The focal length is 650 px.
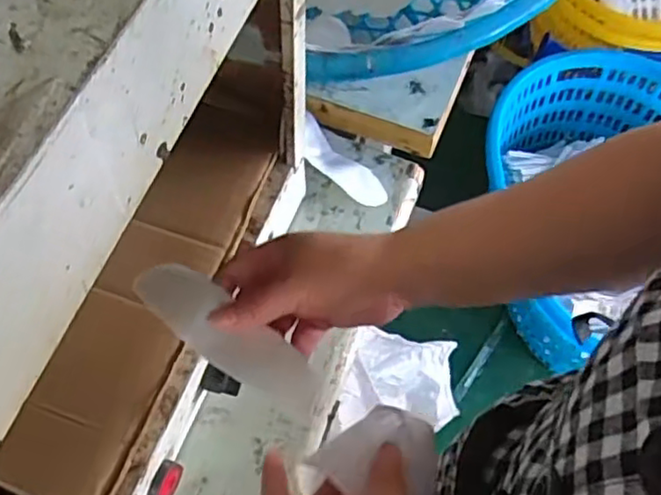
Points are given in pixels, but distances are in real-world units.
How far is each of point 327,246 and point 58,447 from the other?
0.23 m

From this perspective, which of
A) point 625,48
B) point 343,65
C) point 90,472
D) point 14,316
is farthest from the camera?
point 625,48

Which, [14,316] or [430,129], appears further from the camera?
[430,129]

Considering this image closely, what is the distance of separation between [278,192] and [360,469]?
25.2 centimetres

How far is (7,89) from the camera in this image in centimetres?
19.9

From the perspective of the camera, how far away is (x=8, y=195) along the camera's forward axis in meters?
0.19

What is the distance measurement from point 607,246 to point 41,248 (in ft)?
1.00

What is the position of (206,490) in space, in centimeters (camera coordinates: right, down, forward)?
(-9.8, 19.2, 51.6)

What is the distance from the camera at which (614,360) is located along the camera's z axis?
0.24 m

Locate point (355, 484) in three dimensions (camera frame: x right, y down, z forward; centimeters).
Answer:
(1.4, 13.6, 37.2)

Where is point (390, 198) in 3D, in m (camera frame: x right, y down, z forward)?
(0.060, -0.049, 0.645)

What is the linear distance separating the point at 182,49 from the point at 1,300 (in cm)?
12.3

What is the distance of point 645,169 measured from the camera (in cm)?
36.5

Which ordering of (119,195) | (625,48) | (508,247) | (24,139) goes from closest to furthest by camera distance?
(24,139) < (119,195) < (508,247) < (625,48)

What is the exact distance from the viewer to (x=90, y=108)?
8.35 inches

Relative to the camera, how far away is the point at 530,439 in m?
0.32

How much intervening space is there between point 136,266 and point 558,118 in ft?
3.64

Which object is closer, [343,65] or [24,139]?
[24,139]

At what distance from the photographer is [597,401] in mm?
235

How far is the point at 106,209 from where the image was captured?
253 millimetres

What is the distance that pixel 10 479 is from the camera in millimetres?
425

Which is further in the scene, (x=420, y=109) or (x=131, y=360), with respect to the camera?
(x=420, y=109)

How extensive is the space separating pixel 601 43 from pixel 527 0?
0.89 metres
